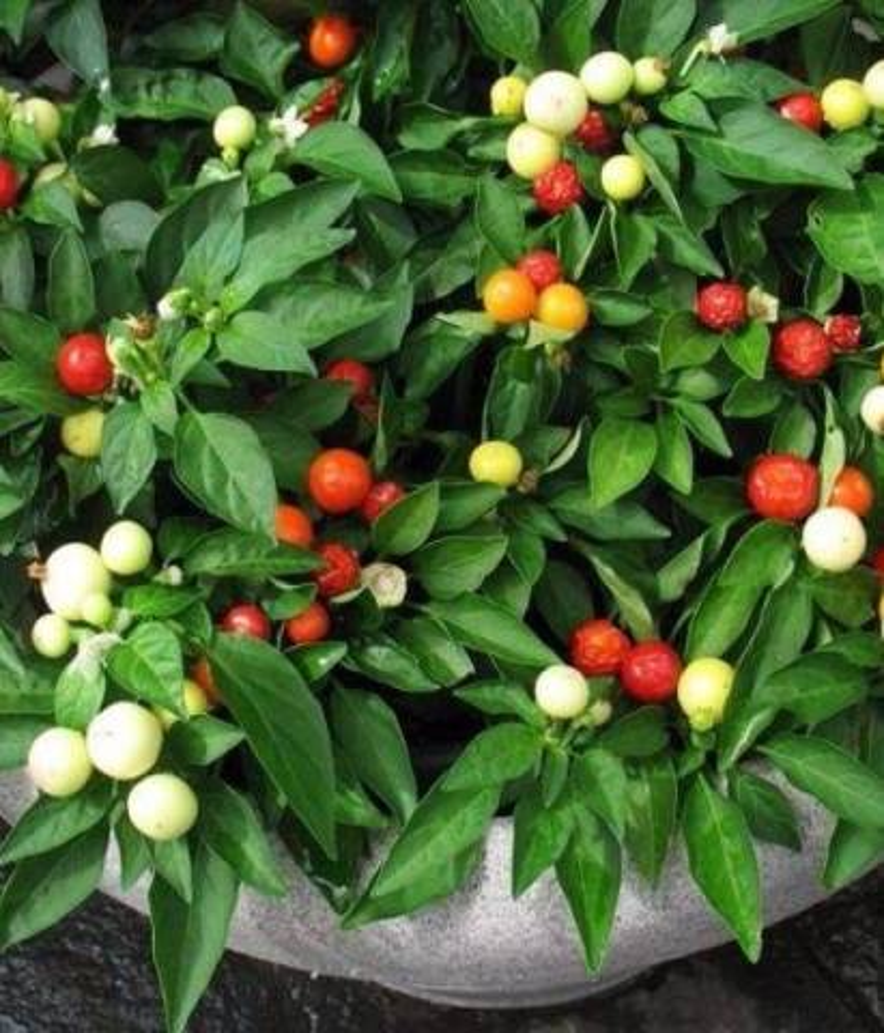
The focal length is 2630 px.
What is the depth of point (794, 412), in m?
0.573
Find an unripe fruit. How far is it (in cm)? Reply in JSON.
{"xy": [74, 579], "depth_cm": 53.1}
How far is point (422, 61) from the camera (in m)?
0.615
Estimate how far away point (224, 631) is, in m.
0.532
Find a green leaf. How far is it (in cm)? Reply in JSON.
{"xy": [280, 728], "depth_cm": 51.3}
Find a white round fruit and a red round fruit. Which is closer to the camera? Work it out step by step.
White round fruit: at (125, 741), depth ≈ 50.8 cm
Red round fruit: at (783, 487), depth ≈ 55.9 cm
Depths: 50.8 < 55.9
Closer to the camera: white round fruit
